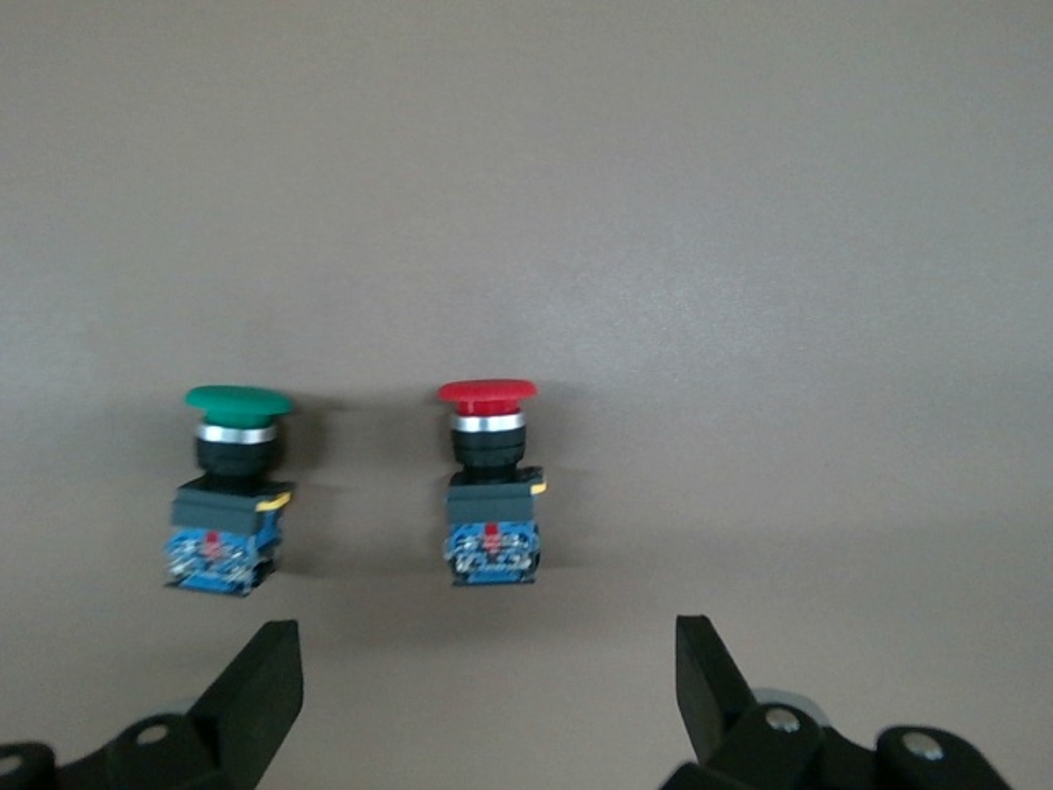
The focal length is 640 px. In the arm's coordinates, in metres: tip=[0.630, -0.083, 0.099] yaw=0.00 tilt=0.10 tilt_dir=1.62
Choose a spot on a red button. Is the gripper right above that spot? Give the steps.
Red button: at (491, 484)
Spot straight below the gripper: (502, 546)
Error right in the image ≈ -0.004 m
Error up in the image ≈ 0.024 m
Image right, in the arm's axes = (cos(yaw), sin(yaw)) = (cos(0.00), sin(0.00)) = (1.000, 0.000)
Image up, in the arm's axes = (-sin(yaw), cos(yaw)) = (0.000, 1.000)
Move = error right × image right + error up × image up = -0.004 × (1.000, 0.000) + 0.024 × (0.000, 1.000) = (-0.004, 0.024) m
Goal = tip + move = (0.630, -0.083) + (-0.004, 0.024) = (0.626, -0.059) m
Distance to move = √((-0.004)² + 0.024²) = 0.024 m
Lined up (within 0.02 m)? 0.024 ≥ 0.02, so no
